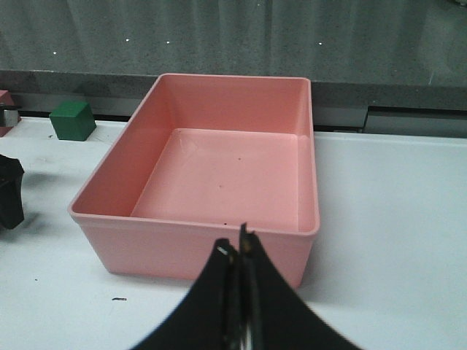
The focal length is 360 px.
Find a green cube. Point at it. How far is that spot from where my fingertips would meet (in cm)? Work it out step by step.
Where the fingertips would meet: pixel (240, 265), depth ≈ 11.7 cm
Green cube: pixel (71, 118), depth ≈ 58.9 cm
Ahead = object depth − fingertip depth = 58.9 − 11.7 = 47.2 cm
Right of the fingertips ≈ -26.2 cm
Down from the fingertips ≈ -11.0 cm
Straight-line distance = √(ahead² + right² + down²) = √(47.2² + (-26.2)² + (-11.0)²) = 55.1 cm
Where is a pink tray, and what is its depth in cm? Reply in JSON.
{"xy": [213, 154], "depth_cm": 57.1}
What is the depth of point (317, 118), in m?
0.626
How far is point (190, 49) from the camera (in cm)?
67.7
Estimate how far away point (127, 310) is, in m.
0.377
